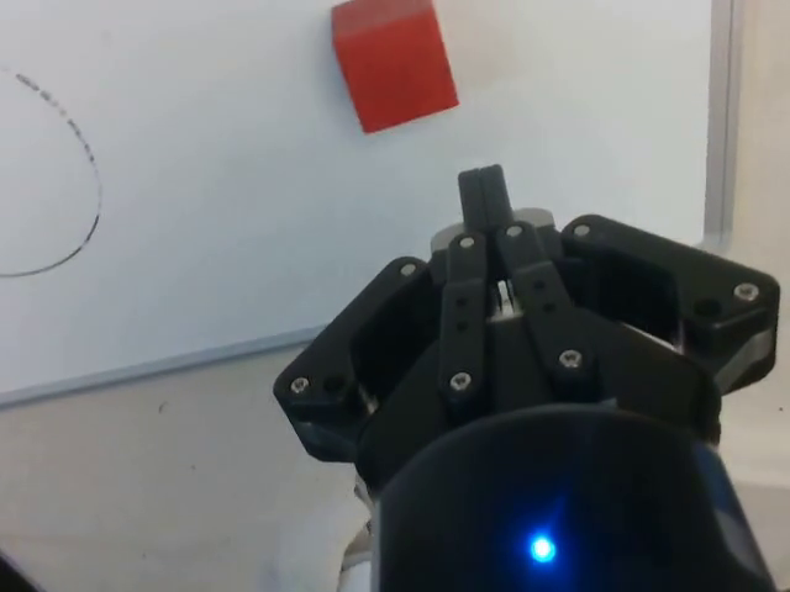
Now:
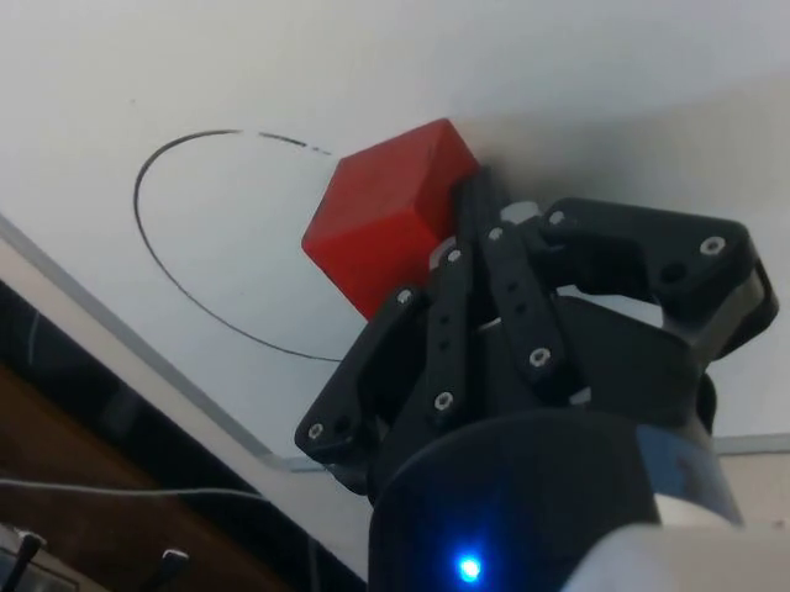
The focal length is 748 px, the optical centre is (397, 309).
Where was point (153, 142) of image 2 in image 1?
out of view
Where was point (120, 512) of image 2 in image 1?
out of view
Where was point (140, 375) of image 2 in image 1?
out of view
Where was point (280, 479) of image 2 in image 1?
out of view
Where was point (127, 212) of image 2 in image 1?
out of view
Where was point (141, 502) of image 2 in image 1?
out of view
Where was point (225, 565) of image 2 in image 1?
out of view
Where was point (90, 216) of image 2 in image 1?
out of view
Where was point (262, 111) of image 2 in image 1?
out of view
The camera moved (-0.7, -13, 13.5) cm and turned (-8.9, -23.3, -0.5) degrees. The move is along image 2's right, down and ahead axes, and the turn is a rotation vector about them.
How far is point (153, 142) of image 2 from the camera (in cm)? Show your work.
In image 1: out of view, so can't triangulate
Estimated depth ~ 30.7 cm
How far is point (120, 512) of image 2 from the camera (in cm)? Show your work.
In image 1: out of view, so can't triangulate
Estimated depth ~ 83.6 cm
